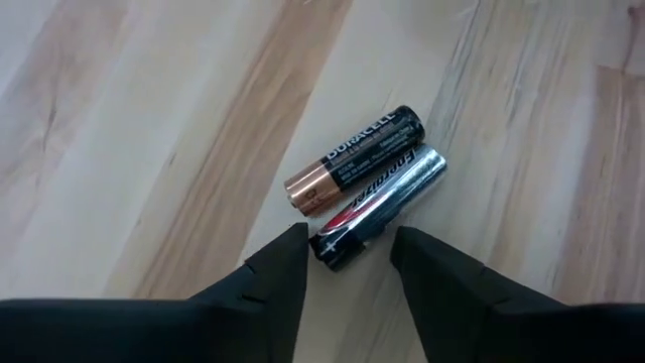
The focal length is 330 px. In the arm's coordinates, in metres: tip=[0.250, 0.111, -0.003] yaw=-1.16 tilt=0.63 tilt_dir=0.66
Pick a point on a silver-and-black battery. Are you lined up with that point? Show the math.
Silver-and-black battery: pixel (378, 203)
Where the gripper would land if it went straight down: (355, 241)
Offset right in the picture ≈ 0.008 m
Offset up in the picture ≈ 0.011 m
Picture right, in the arm's axes = (cos(yaw), sin(yaw)) = (cos(-1.16), sin(-1.16)) = (0.399, -0.917)
Picture up, in the arm's axes = (-sin(yaw), cos(yaw)) = (0.917, 0.399)
Move = offset right × picture right + offset up × picture up = 0.008 × (0.399, -0.917) + 0.011 × (0.917, 0.399) = (0.013, -0.003) m
Target = tip + move = (0.250, 0.111) + (0.013, -0.003) = (0.263, 0.108) m
Length of the move = √(0.013² + (-0.003)²) = 0.013 m
Lined up (within 0.02 m)? 0.013 < 0.02, so yes
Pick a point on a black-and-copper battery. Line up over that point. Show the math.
Black-and-copper battery: pixel (353, 162)
Where the gripper would land if it went straight down: (355, 241)
Offset right in the picture ≈ 0.001 m
Offset up in the picture ≈ 0.024 m
Picture right, in the arm's axes = (cos(yaw), sin(yaw)) = (cos(-1.16), sin(-1.16)) = (0.399, -0.917)
Picture up, in the arm's axes = (-sin(yaw), cos(yaw)) = (0.917, 0.399)
Move = offset right × picture right + offset up × picture up = 0.001 × (0.399, -0.917) + 0.024 × (0.917, 0.399) = (0.022, 0.009) m
Target = tip + move = (0.250, 0.111) + (0.022, 0.009) = (0.272, 0.120) m
Length of the move = √(0.022² + 0.009²) = 0.024 m
Lined up before the move (within 0.02 m)? 0.024 ≥ 0.02, so no
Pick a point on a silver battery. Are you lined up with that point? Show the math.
Silver battery: pixel (333, 247)
Where the gripper would land if it went straight down: (355, 241)
Offset right in the picture ≈ -0.007 m
Offset up in the picture ≈ -0.003 m
Picture right, in the arm's axes = (cos(yaw), sin(yaw)) = (cos(-1.16), sin(-1.16)) = (0.399, -0.917)
Picture up, in the arm's axes = (-sin(yaw), cos(yaw)) = (0.917, 0.399)
Move = offset right × picture right + offset up × picture up = -0.007 × (0.399, -0.917) + (-0.003) × (0.917, 0.399) = (-0.006, 0.005) m
Target = tip + move = (0.250, 0.111) + (-0.006, 0.005) = (0.244, 0.116) m
Length of the move = √((-0.006)² + 0.005²) = 0.008 m
Lined up (within 0.02 m)? 0.008 < 0.02, so yes
